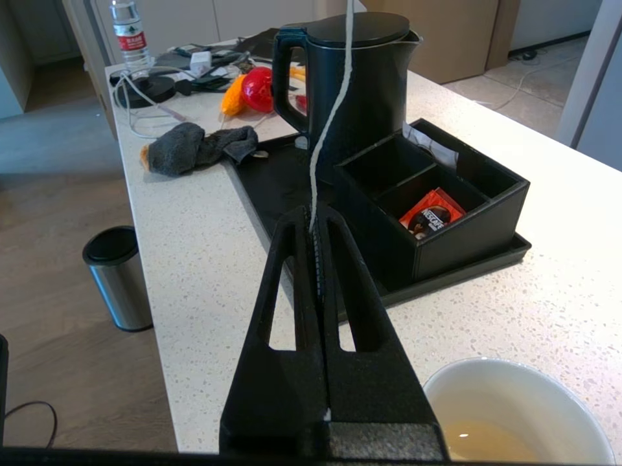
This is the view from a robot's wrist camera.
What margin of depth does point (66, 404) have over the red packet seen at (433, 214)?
Roughly 79.9 centimetres.
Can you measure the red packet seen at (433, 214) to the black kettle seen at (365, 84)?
roughly 16.8 centimetres
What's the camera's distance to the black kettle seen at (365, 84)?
Depth: 47.9 centimetres.
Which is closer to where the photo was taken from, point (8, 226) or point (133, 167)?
The closer one is point (133, 167).
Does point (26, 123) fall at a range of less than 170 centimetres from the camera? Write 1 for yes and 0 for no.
0
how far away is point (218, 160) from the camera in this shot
Looks like 65.6 centimetres.
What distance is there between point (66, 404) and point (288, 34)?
It comes to 129.4 centimetres.
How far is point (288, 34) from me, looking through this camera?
Point (288, 34) sits about 52.3 centimetres away.
